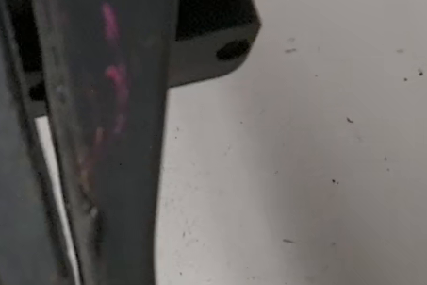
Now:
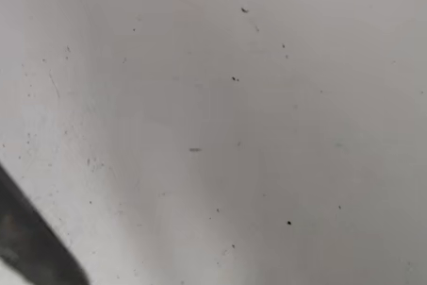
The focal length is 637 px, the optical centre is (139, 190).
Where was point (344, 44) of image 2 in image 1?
out of view
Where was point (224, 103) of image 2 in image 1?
[322, 203]
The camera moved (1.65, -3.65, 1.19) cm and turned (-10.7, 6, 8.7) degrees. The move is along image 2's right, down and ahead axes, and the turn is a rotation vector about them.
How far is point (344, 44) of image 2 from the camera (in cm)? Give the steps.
Match in image 1: out of view, so can't triangulate
Estimated depth ≈ 48.4 cm
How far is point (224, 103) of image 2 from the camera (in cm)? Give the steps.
Match in image 1: (322, 203)
Lens distortion: small, but non-square pixels can throw off triangulation
Estimated depth ≈ 45.6 cm
